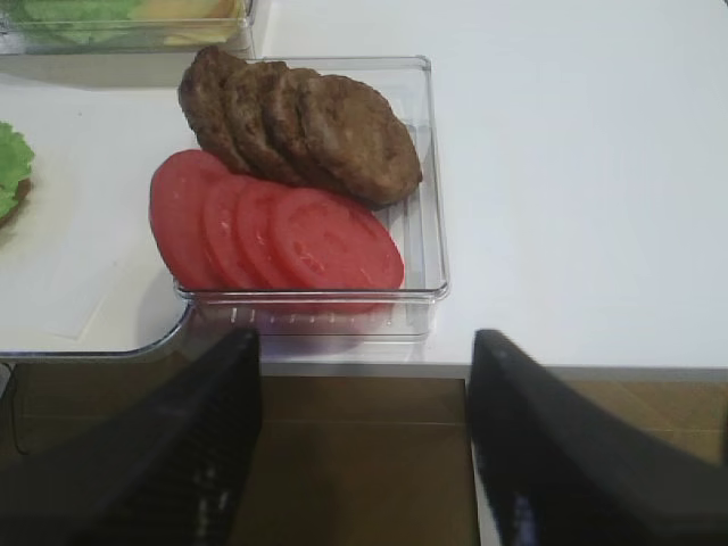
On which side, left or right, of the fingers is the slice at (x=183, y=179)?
To bring the tool in line with the slice at (x=183, y=179), nudge it left.
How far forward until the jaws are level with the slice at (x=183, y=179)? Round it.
Looking down the gripper's axis, the fingertips are behind the slice at (x=183, y=179) by 7 in.
